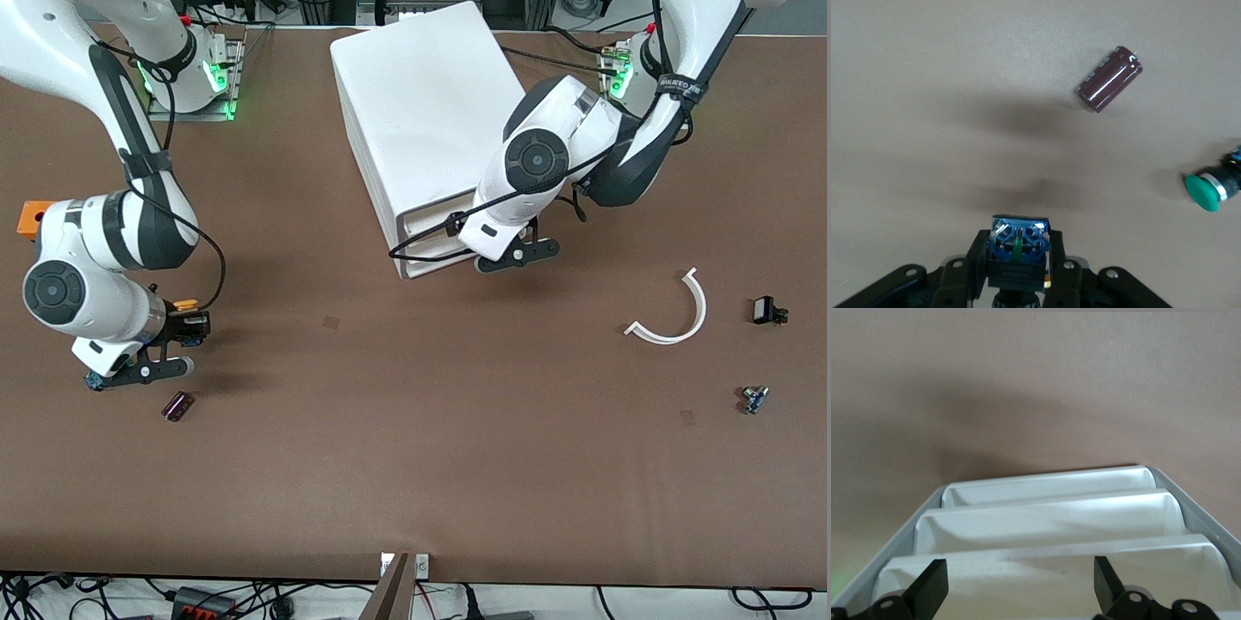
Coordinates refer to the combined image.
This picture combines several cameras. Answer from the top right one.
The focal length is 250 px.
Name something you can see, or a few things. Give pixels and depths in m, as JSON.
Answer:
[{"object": "green-capped button", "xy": [1208, 191], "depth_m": 0.223}]

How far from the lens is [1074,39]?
21.8cm

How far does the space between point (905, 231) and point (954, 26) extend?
0.730 ft

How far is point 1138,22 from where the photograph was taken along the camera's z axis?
0.212 meters

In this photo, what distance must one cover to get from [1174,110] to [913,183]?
272 mm

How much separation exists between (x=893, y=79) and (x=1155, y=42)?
243 mm

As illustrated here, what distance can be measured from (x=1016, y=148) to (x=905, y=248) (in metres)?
0.180

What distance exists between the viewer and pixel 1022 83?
0.230 m

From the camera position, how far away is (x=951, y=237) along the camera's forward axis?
278mm

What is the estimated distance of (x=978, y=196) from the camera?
0.863 ft

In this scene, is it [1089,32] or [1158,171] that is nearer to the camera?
[1089,32]

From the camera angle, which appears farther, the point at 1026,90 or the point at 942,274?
the point at 1026,90

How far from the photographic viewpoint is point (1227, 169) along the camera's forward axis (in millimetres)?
229

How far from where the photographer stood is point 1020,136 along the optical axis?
9.60 inches

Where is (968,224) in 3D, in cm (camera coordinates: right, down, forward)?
(-7.6, 7.6, 27.3)

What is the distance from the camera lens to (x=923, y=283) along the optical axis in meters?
0.108

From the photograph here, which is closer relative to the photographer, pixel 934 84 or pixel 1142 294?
pixel 1142 294

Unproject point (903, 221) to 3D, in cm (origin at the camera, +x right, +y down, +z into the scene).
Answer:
(-15.0, 7.4, 27.5)
